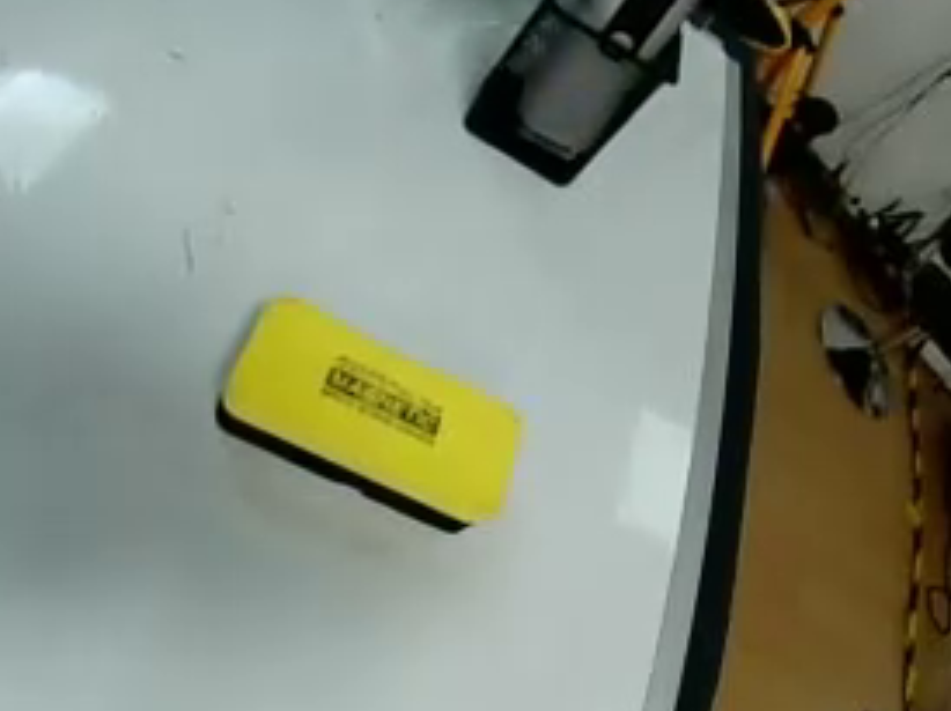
**how long is the yellow eraser @ x=317, y=397 actually, not in the image**
About 4.2 inches, I think.

